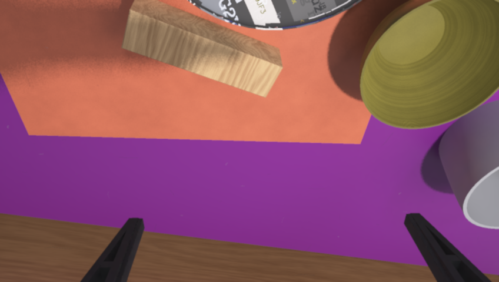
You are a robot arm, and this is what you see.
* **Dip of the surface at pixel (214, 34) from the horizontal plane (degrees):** 90
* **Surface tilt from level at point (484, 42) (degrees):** 62
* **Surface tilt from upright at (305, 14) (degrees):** 61
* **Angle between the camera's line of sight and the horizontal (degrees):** 47
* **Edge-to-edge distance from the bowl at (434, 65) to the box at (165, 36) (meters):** 0.06
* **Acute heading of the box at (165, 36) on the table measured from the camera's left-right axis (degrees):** 24
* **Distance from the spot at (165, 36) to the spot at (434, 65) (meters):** 0.23
